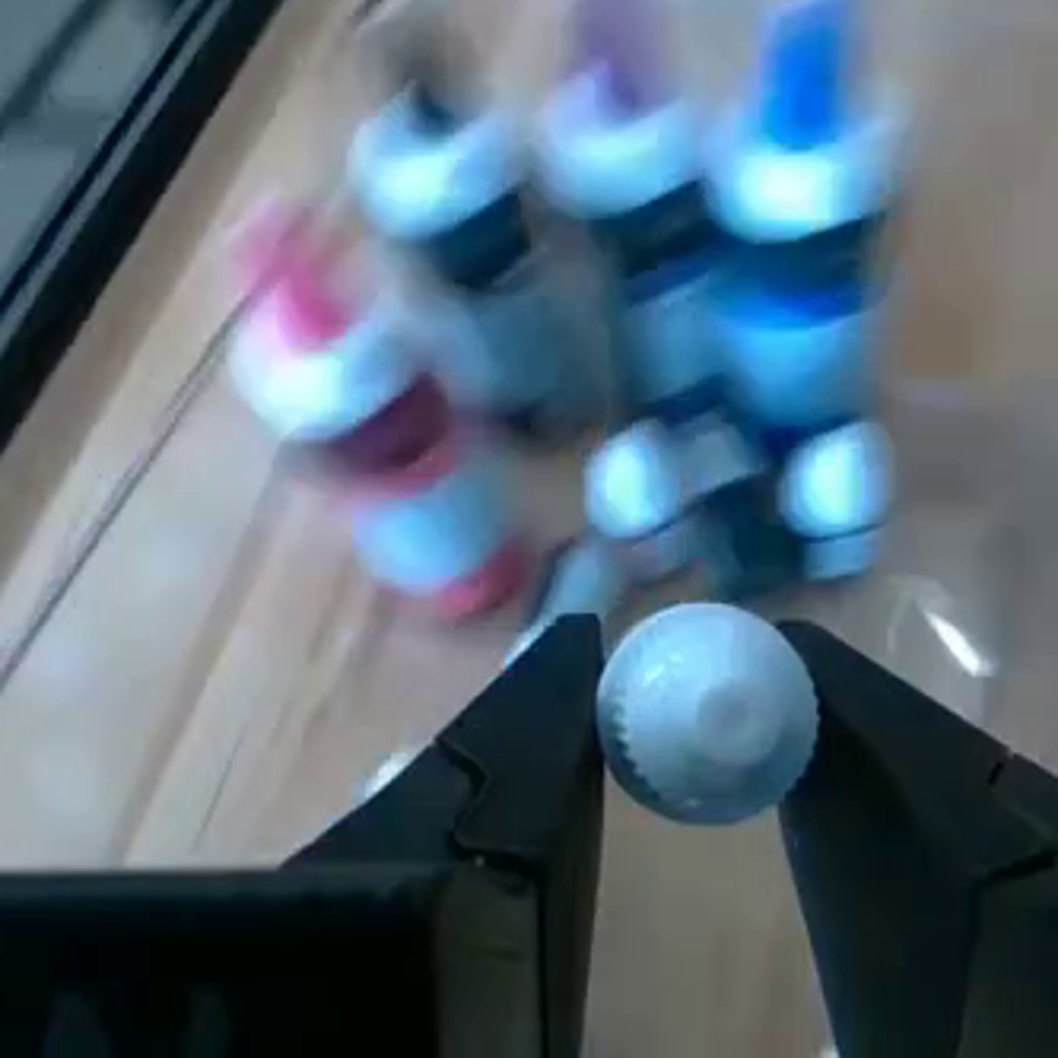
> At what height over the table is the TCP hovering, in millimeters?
About 128 mm.
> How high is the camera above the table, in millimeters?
About 233 mm.
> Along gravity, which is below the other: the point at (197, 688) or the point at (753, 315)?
The point at (197, 688).
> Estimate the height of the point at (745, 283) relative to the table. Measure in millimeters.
About 72 mm.
